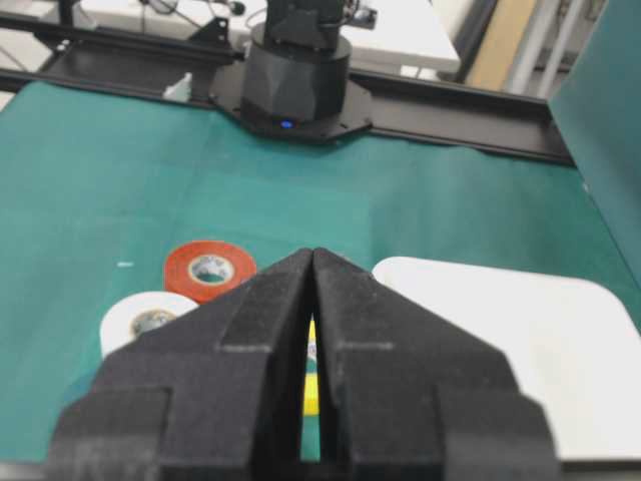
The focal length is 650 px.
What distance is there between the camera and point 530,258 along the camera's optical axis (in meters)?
0.629

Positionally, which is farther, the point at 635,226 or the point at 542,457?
the point at 635,226

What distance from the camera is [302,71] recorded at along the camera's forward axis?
2.259 ft

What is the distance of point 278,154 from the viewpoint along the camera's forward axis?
0.686 metres

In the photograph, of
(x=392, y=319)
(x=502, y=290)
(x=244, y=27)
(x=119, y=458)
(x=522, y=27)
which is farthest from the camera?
(x=522, y=27)

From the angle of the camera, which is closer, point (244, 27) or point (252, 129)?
point (252, 129)

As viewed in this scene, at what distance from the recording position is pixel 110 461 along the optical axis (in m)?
0.062

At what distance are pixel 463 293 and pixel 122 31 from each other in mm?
563

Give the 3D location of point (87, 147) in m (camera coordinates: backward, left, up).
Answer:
(-0.633, 0.223, 0.098)

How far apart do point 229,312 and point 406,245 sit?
0.523m

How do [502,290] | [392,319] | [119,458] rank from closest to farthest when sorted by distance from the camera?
[119,458] < [392,319] < [502,290]

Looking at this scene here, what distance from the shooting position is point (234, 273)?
0.510 m

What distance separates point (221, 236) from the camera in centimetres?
56.6

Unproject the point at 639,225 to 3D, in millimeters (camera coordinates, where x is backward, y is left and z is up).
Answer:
(-632, -314, 22)

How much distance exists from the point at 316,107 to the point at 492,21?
1.530 metres

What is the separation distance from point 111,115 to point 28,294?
0.887 ft

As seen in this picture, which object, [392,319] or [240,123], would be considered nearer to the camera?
[392,319]

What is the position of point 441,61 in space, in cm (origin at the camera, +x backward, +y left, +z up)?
(-109.8, -21.1, 31.6)

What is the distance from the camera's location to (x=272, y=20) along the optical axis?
0.675 meters

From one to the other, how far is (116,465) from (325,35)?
66.3cm

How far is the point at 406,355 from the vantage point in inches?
3.00

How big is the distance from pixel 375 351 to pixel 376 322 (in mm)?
12

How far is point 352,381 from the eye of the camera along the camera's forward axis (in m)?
0.072
